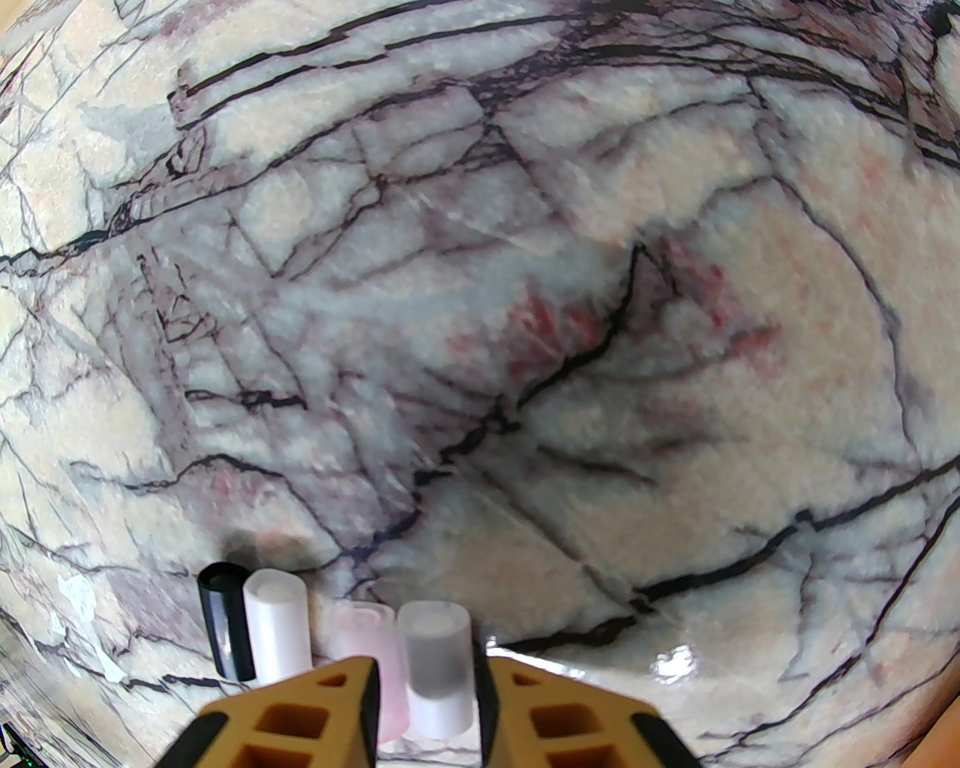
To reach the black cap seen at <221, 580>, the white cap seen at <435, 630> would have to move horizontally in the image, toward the left.
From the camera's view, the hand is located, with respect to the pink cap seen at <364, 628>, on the right.
